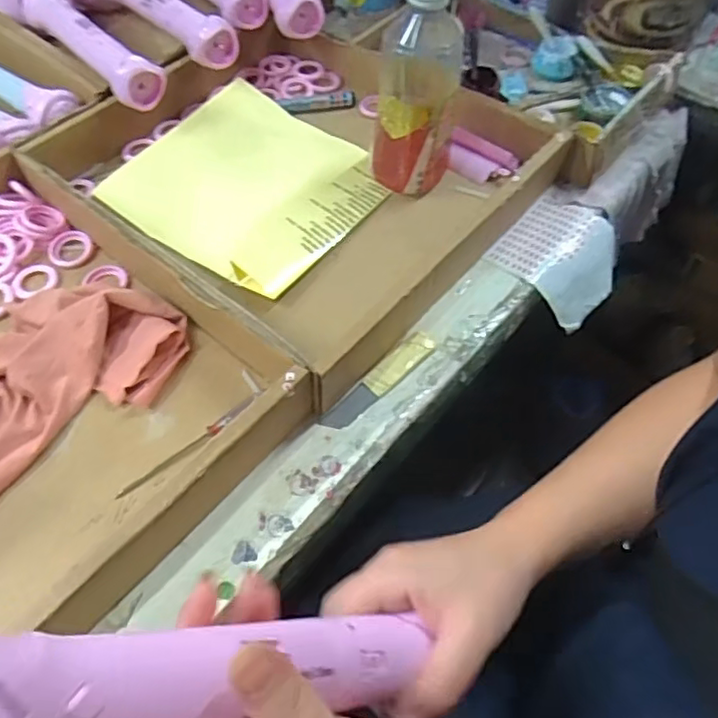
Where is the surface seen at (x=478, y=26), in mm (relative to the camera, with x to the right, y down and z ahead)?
(145, -404, 748)

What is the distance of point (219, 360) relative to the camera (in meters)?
0.48

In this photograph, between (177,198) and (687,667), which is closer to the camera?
(687,667)

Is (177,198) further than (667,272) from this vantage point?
No

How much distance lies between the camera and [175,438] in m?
0.44

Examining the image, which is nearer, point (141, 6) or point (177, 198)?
point (177, 198)

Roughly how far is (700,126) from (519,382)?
1.464 feet

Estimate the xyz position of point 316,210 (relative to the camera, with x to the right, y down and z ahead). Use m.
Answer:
(-0.038, -0.132, 0.551)

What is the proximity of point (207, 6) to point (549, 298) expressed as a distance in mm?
543

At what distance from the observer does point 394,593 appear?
335mm

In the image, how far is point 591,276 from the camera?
0.57 m

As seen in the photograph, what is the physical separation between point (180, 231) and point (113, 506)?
254 mm

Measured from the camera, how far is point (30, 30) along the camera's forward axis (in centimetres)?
65.9

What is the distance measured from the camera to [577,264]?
561 millimetres

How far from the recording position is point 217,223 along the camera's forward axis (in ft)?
1.84

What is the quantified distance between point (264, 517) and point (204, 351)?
13.8 cm

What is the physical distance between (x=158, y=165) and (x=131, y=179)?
3.0cm

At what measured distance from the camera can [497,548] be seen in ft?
1.17

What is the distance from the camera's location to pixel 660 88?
62.9cm

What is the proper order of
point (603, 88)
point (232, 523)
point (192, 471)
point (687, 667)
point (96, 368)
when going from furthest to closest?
point (603, 88) > point (96, 368) > point (232, 523) > point (192, 471) > point (687, 667)

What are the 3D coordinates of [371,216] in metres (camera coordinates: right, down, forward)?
(0.010, -0.127, 0.557)

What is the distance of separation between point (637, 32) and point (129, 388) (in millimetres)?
624

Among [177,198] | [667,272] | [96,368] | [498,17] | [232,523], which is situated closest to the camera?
[232,523]
